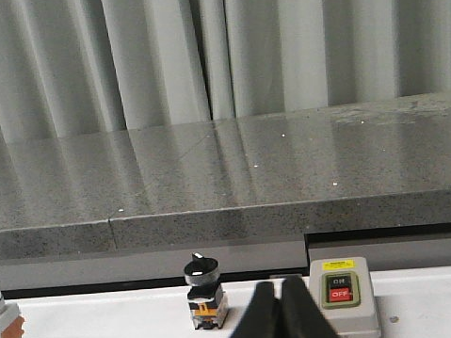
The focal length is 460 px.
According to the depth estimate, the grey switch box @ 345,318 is 38 cm from the camera.
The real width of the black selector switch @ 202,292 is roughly 4 cm.
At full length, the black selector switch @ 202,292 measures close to 7 cm.
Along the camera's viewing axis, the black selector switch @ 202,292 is 45 cm out.
